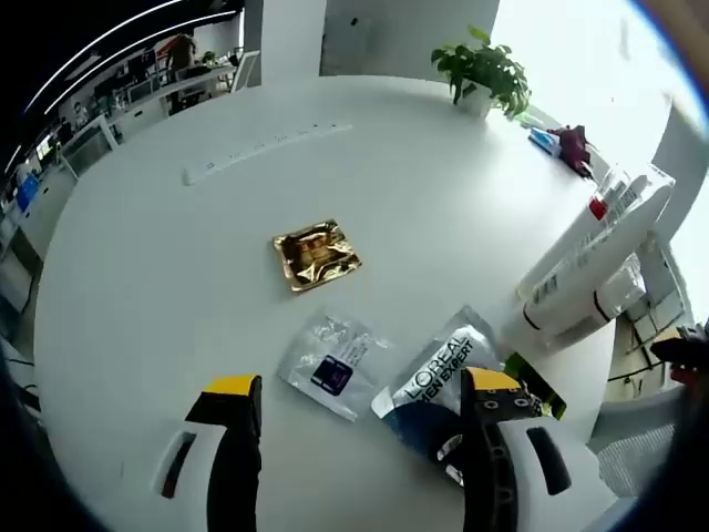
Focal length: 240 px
Input: How far is the small silver sachet at (332,364) to the white strip at (266,144), in centimeters? Return JSON.
Output: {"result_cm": 34.3}
Input: Which one is deeper in the image, the surface at (478,277) or the white strip at (266,144)? Return JSON.
Output: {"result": "white strip at (266,144)"}
Input: the camera and the surface at (218,92) more than 490cm apart? Return JSON.
Output: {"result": false}
Input: Tell me the distance from the viewpoint to the surface at (383,433). [centimeters] Return JSON.
Output: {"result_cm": 12.7}
Input: Work out how far the small silver sachet at (332,364) is from the camera's viewpoint. [centimeters] Return JSON.
Output: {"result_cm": 15.3}
Input: Is the surface at (501,205) less than 20cm away from where the picture was taken? Return JSON.
Output: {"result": false}
Input: Looking at this photo, would you say the gold sachet at (316,254) is nearer to the camera than the surface at (380,145)? Return JSON.
Output: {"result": true}
